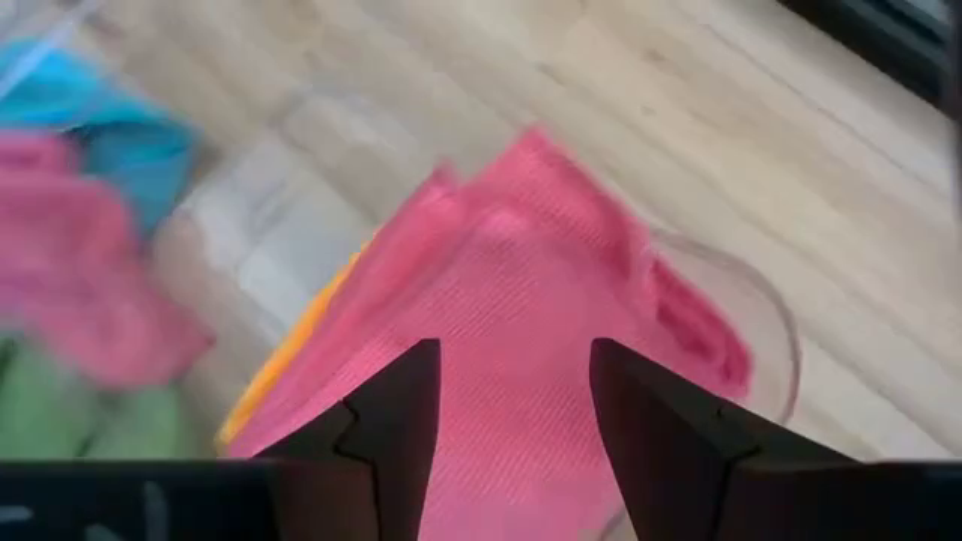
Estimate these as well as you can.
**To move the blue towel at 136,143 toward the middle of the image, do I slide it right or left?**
right

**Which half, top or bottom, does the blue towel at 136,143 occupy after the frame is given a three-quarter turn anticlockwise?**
top

